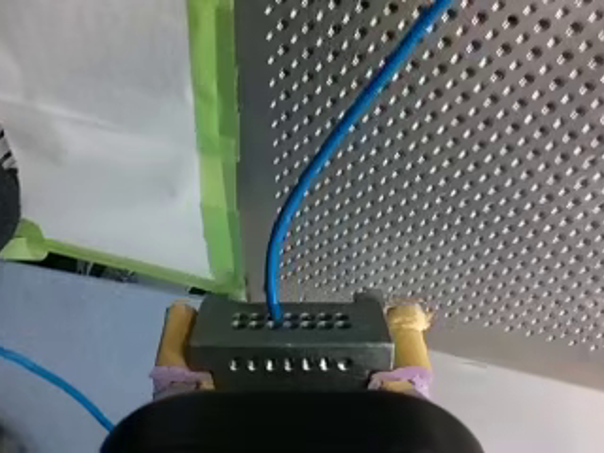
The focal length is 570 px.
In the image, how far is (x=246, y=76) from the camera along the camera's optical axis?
47.4 cm

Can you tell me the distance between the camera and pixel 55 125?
603 millimetres

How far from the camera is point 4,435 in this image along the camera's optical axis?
0.991 meters

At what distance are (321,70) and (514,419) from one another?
1.583 feet

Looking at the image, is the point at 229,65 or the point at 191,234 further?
the point at 191,234

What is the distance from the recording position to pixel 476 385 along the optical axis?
0.657 metres

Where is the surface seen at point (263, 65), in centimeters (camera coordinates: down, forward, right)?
(-13.0, 46.2, -3.1)

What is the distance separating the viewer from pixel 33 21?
0.519m

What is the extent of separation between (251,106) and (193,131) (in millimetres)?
71

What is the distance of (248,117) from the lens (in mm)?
501

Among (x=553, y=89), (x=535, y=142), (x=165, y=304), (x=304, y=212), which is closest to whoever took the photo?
(x=553, y=89)

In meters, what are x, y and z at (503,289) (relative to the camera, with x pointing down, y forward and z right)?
(0.060, 0.546, 0.191)

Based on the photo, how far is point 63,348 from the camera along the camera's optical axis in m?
0.817

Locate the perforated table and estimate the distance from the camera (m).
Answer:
[495, 189], 0.480 m

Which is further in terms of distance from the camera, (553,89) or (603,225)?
(603,225)

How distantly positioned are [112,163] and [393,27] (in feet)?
1.093

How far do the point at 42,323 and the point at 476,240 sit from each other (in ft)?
2.000

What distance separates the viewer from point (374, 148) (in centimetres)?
48.8

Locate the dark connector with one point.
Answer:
(289,350)

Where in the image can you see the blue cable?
[316, 167]
